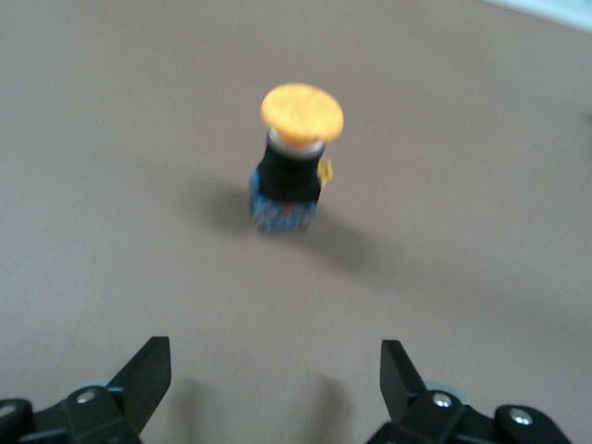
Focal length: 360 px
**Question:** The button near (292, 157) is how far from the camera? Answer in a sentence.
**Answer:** The button near (292, 157) sits 7 inches from the camera.

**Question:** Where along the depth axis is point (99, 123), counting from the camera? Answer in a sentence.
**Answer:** Along the camera's viewing axis, point (99, 123) is 9 inches out.

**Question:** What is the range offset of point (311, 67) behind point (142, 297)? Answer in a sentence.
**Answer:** From the camera, point (311, 67) is more distant than point (142, 297) by 6 inches.

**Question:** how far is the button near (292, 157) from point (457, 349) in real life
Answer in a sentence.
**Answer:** Between point (457, 349) and the button near (292, 157), the distance is 5 inches.

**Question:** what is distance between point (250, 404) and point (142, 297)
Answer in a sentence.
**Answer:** Point (250, 404) and point (142, 297) sit about 3 inches from each other.

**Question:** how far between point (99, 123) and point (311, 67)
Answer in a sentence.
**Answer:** Point (99, 123) and point (311, 67) sit about 7 inches from each other.

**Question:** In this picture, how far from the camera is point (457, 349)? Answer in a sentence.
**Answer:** Point (457, 349) lies at roughly 7 inches from the camera.

